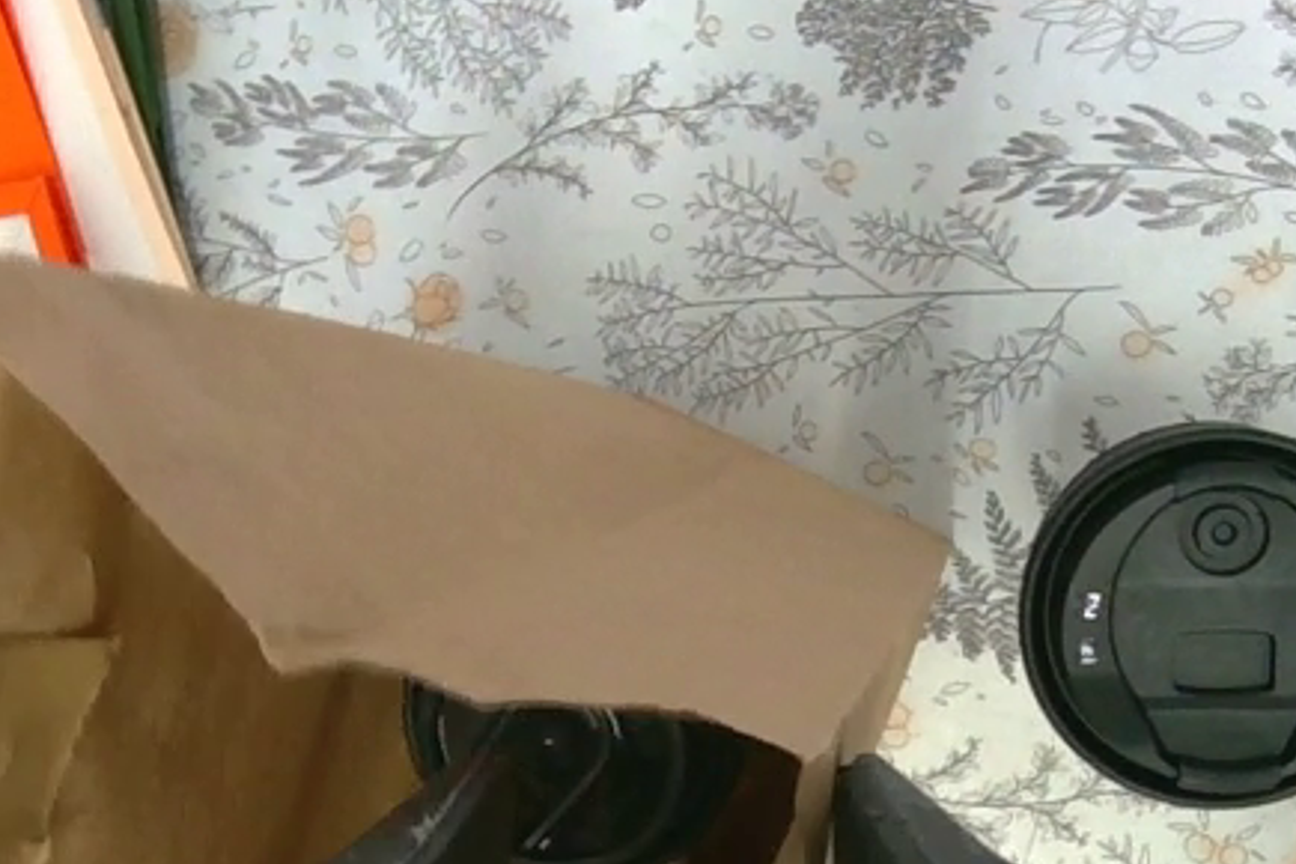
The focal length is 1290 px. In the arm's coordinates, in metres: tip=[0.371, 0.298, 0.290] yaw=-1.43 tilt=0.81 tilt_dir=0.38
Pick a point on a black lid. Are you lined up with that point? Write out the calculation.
Black lid: at (1217, 585)
Going straight down, the gripper lands at: (889, 595)
Gap right in the picture ≈ 0.083 m
Gap up in the picture ≈ 0.013 m
Picture right, in the arm's axes = (cos(yaw), sin(yaw)) = (cos(-1.43), sin(-1.43)) = (0.140, -0.990)
Picture up, in the arm's axes = (-sin(yaw), cos(yaw)) = (0.990, 0.140)
Move = gap right × picture right + gap up × picture up = 0.083 × (0.140, -0.990) + 0.013 × (0.990, 0.140) = (0.024, -0.080) m
New position = tip + move = (0.371, 0.298) + (0.024, -0.080) = (0.395, 0.218) m
Length of the move = √(0.024² + (-0.080)²) = 0.084 m
Lined up (within 0.02 m)? 0.084 ≥ 0.02, so no
